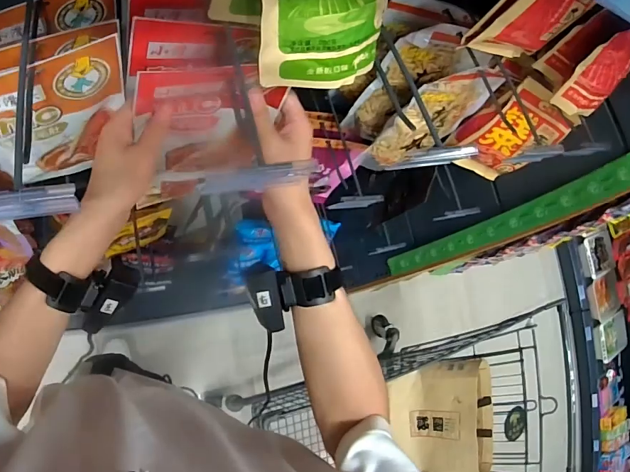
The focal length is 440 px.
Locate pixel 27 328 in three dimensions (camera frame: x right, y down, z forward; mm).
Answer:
(-241, 85, 309)

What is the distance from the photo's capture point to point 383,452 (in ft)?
1.233

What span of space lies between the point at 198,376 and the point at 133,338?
0.257 m

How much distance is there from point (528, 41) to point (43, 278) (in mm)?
545

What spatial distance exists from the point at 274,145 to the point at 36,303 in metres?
0.269

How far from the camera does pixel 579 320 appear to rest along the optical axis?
2.284 m

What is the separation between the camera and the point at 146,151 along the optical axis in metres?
0.353

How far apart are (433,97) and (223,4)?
318 millimetres

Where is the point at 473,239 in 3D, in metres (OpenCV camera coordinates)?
(0.333, 0.010, 0.873)

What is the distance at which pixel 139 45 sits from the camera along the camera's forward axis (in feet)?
1.173

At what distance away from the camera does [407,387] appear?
122.2 cm

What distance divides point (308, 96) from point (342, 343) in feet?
1.514

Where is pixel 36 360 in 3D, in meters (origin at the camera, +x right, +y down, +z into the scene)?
(-0.245, 0.120, 0.327)

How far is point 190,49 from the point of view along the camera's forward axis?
38.5cm

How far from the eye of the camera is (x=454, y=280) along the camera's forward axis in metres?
1.988

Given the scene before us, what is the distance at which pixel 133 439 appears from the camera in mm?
300

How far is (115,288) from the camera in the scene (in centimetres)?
37.6
